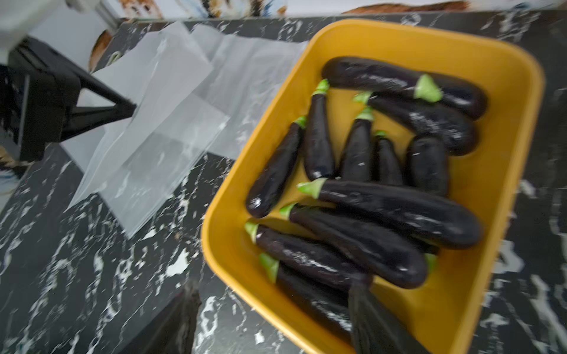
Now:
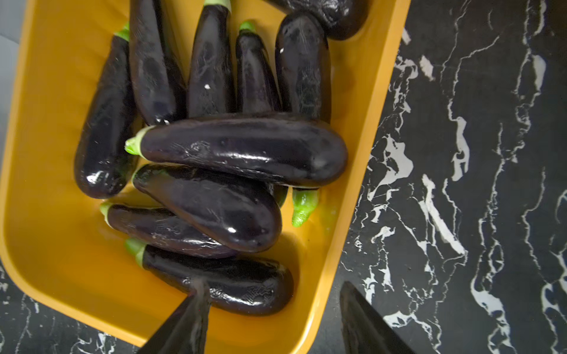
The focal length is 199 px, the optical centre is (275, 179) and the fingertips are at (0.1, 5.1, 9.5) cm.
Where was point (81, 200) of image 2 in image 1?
[238, 215]
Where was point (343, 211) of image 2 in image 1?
[479, 280]
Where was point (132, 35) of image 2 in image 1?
[309, 125]
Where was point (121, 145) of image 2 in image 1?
[280, 187]
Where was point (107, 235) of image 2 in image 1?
[244, 246]
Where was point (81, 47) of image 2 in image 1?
[277, 125]
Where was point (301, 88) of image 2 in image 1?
[430, 179]
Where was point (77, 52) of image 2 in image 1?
[275, 127]
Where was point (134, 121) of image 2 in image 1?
[290, 176]
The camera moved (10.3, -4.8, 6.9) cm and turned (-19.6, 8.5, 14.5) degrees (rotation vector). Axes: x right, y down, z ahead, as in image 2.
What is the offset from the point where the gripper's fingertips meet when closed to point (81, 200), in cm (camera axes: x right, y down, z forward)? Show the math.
In image 1: (238, 215)
Lens distortion: small
Corrected for the turn = (238, 215) rotated by (19.6, -8.5, -14.5) degrees = (209, 159)
Parallax in x = 209 − 81 = 128 px
Pixels from centre = 209 − 275 = -66 px
Depth = (focal length × move right − pixels from centre × move ahead) / parallax = (199 × 10.3 − (-66) × 6.9) / 128 = (2049.7 − (-455.4)) / 128 = 2505.1 / 128 = 19.6 cm
Right of the camera ≈ -19.1 cm
Down from the camera ≈ 1.9 cm
Offset = (right, down, depth) − fingertips = (-19.1, 1.9, 19.6) − (0.1, 5.1, 9.5) = (-19.2, -3.2, 10.1) cm
Is that point where the fingertips would close? no
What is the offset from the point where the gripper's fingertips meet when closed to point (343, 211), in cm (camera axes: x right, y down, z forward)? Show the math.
In image 1: (479, 280)
Lens distortion: small
Corrected for the turn = (479, 280) rotated by (19.6, -8.5, -14.5) degrees = (424, 158)
Parallax in x = 424 − 343 = 81 px
Pixels from centre = 424 − 275 = 149 px
Depth = (focal length × move right − pixels from centre × move ahead) / parallax = (199 × 10.3 − 149 × 6.9) / 81 = (2049.7 − 1028.1) / 81 = 1021.6 / 81 = 12.6 cm
Right of the camera = (x − centre x) × depth / focal length = (343 − 275) × 12.6 / 199 = 4.3 cm
Down from the camera = (y − centre y) × depth / focal length = (211 − 179) × 12.6 / 199 = 2.0 cm
Offset = (right, down, depth) − fingertips = (4.3, 2.0, 12.6) − (0.1, 5.1, 9.5) = (4.2, -3.1, 3.1) cm
Is that point where the fingertips would close? no
